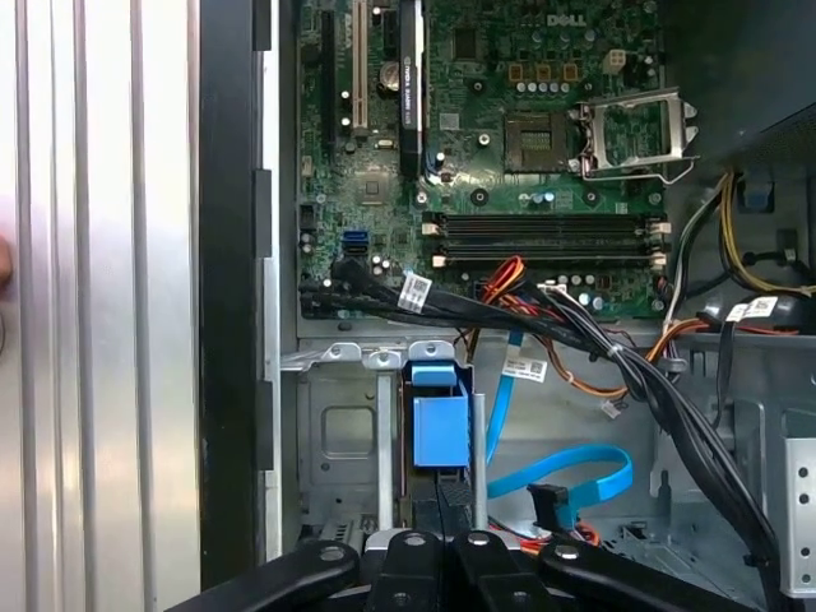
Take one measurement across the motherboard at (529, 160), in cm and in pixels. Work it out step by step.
Physical size: about 23.7 cm
Edge pixels: (300, 160), (672, 160)
Apparent size = 672 - 300 = 372 px
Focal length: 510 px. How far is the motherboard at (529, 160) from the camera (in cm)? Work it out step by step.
Distance = focal length * physical size / apparent size = 510 * 23.7 / 372 = 32.5 cm
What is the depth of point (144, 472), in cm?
34.6
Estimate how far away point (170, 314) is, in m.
0.349
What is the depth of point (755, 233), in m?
0.349
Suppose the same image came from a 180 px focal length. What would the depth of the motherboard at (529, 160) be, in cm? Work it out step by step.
Distance = focal length * physical size / apparent size = 180 * 23.7 / 372 = 11.5 cm
